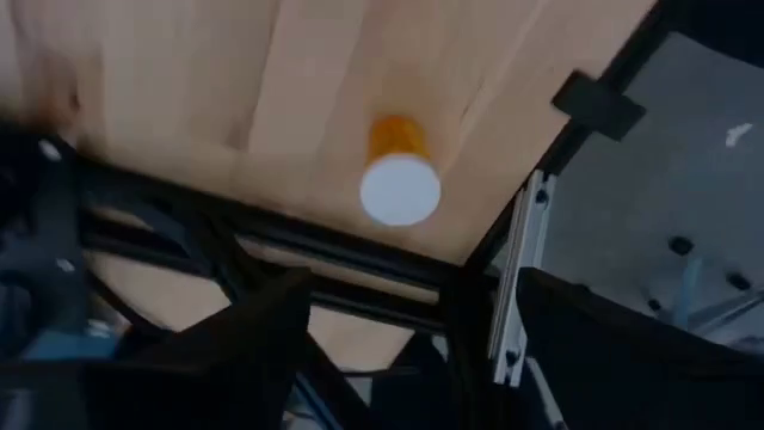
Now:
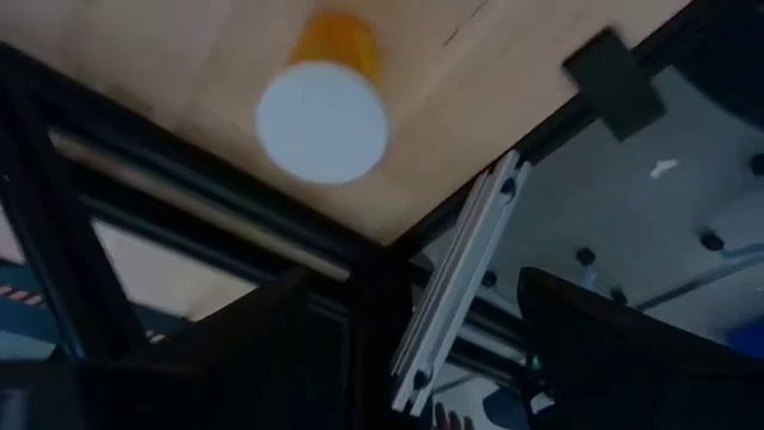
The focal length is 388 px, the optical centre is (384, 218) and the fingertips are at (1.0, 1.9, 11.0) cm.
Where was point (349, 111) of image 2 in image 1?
[413, 179]
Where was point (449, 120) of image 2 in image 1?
[482, 161]
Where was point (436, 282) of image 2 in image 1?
[504, 284]
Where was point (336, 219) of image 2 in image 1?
[418, 252]
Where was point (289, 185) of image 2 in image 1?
[380, 234]
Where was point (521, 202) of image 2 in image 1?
[558, 206]
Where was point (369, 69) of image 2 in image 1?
[418, 149]
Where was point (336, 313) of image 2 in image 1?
[437, 329]
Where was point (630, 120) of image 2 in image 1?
[618, 125]
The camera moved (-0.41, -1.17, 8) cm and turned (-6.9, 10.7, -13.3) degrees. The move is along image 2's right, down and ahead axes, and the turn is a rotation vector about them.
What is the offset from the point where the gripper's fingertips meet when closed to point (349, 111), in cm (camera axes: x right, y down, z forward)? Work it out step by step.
Same point in image 1: (413, 179)
Lens distortion: small
Without the rotation = (413, 179) rotated by (6.9, -10.7, 13.3) degrees = (355, 131)
Shift in y = 131 - 111 = 20 px
Pixels from centre = 131 - 218 = -87 px
Depth = (focal length · move down - pixels from centre · move ahead) / shift = (388 · (-1.17) - (-87) · 8) / 20 = (-453.96 - (-696)) / 20 = 242.04 / 20 = 12.1 cm
Right of the camera = (x - centre x) · depth / focal length = (349 - 384) · 12.1 / 388 = -1.1 cm
Down from the camera = (y - centre y) · depth / focal length = (111 - 218) · 12.1 / 388 = -3.3 cm
From the fingertips = (right, down, depth) - fingertips = (-1.1, -3.3, 12.1) - (1.0, 1.9, 11.0) = (-2.1, -5.2, 1.1) cm
Between the fingers? no
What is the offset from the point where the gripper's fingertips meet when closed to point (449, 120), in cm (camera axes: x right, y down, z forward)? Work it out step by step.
Same point in image 1: (482, 161)
Lens distortion: small
Without the rotation = (482, 161) rotated by (6.9, -10.7, 13.3) degrees = (425, 131)
Shift in x = 425 - 449 = -24 px
Pixels from centre = 425 - 384 = 41 px
Depth = (focal length · move right - pixels from centre · move ahead) / shift = (388 · (-0.41) - 41 · 8) / (-24) = (-159.08 - 328) / (-24) = -487.08 / (-24) = 20.3 cm
Right of the camera = (x - centre x) · depth / focal length = (449 - 384) · 20.3 / 388 = 3.4 cm
Down from the camera = (y - centre y) · depth / focal length = (120 - 218) · 20.3 / 388 = -5.1 cm
From the fingertips = (right, down, depth) - fingertips = (3.4, -5.1, 20.3) - (1.0, 1.9, 11.0) = (2.4, -7.0, 9.3) cm
Between the fingers? no
